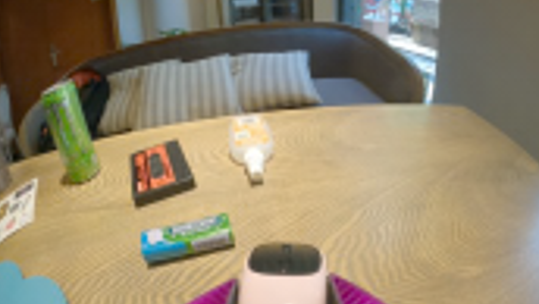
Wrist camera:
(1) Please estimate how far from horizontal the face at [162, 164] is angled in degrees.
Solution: 2
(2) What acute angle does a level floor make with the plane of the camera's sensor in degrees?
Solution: 60
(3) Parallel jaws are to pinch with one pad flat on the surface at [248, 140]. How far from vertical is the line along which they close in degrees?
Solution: 2
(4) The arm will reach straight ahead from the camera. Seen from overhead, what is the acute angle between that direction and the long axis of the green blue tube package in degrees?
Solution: 75
